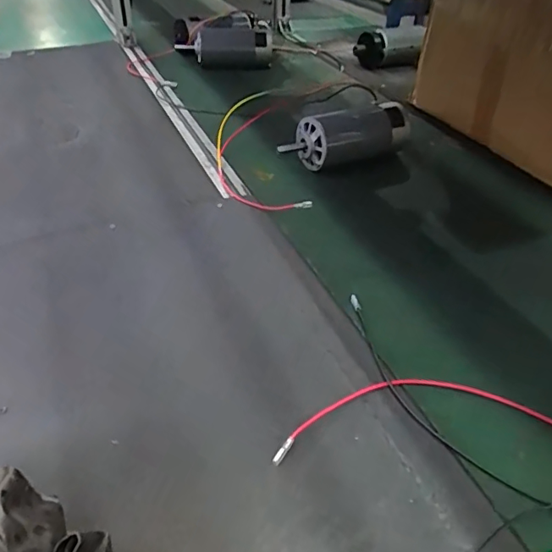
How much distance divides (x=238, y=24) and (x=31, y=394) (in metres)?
1.09

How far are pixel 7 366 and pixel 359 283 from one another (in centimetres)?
37.1

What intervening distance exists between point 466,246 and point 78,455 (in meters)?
0.51

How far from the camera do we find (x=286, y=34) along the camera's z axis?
1.49m

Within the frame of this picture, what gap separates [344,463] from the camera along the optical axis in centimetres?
39.5

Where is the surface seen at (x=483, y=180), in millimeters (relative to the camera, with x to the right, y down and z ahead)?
(314, -144, 779)

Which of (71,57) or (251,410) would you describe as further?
(71,57)

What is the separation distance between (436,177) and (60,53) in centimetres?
99.3

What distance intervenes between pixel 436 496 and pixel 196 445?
0.19 m

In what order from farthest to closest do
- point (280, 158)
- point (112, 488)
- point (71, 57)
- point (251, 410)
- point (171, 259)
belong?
1. point (71, 57)
2. point (280, 158)
3. point (171, 259)
4. point (251, 410)
5. point (112, 488)

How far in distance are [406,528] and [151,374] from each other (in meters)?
0.25

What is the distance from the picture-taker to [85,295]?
559 millimetres

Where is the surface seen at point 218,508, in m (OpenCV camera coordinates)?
(-0.042, 0.168, 0.372)

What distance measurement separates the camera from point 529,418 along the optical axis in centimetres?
43.4

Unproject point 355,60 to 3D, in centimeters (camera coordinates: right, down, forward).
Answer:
(19.1, -52.1, 124.6)

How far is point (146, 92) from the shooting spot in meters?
1.07

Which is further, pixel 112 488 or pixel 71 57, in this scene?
pixel 71 57

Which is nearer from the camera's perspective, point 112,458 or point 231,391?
point 112,458

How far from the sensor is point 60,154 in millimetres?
817

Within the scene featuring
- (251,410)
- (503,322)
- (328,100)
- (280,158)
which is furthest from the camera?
(328,100)

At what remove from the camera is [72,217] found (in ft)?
2.19

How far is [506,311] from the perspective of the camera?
563 millimetres

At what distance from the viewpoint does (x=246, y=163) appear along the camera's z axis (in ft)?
2.65
